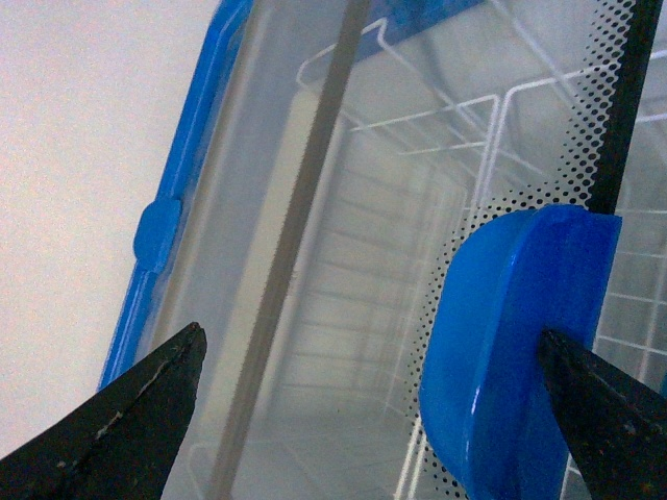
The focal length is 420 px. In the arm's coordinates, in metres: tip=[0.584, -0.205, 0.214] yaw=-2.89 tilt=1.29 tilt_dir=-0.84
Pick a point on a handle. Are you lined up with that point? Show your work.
Handle: at (521, 343)
Going straight down, the gripper lands at: (416, 353)
Offset right in the image ≈ 0.024 m
Offset up in the image ≈ -0.002 m
Image right, in the arm's axes = (cos(yaw), sin(yaw)) = (cos(-2.89), sin(-2.89)) = (-0.969, -0.249)
Image up, in the arm's axes = (-sin(yaw), cos(yaw)) = (0.249, -0.969)
Move = offset right · image right + offset up · image up = 0.024 · (-0.969, -0.249) + (-0.002) · (0.249, -0.969) = (-0.024, -0.004) m
Target = tip + move = (0.584, -0.205) + (-0.024, -0.004) = (0.560, -0.209) m
Distance to move = √((-0.024)² + (-0.004)²) = 0.024 m
Lined up (within 0.02 m)? 0.024 ≥ 0.02, so no
